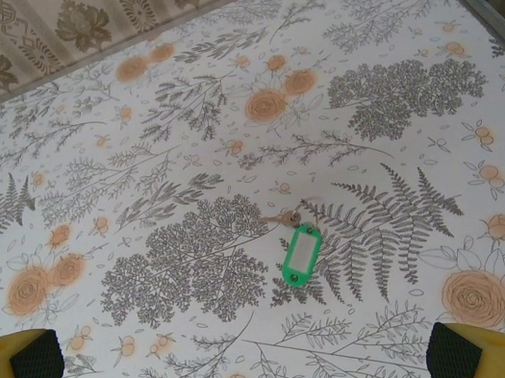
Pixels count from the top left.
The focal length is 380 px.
To center the gripper on the green-tagged key at column 299, row 252, go left or right? Answer: Should be right.
At what distance from the camera does the green-tagged key at column 299, row 252 appear? I need it in m. A rough figure will do. Answer: Somewhere near 0.29 meters.
